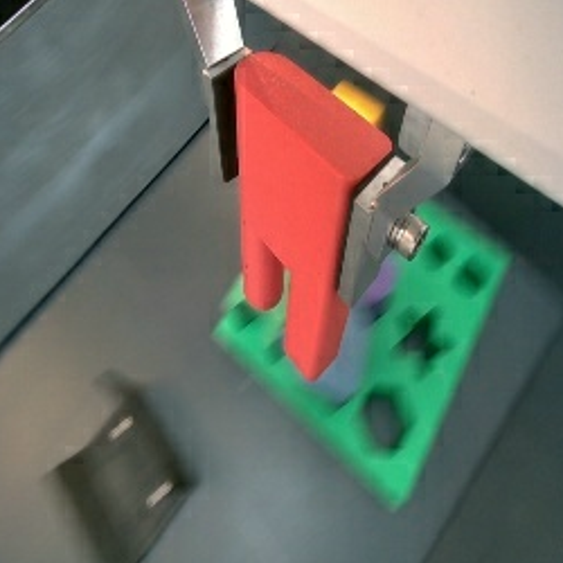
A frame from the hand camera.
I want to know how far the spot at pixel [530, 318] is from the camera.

413mm

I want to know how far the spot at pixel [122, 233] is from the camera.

497mm

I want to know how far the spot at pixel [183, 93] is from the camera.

518mm

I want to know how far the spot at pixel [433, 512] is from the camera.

366mm

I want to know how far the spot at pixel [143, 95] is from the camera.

494mm

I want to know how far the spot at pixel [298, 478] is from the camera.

388mm

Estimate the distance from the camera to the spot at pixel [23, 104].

438mm

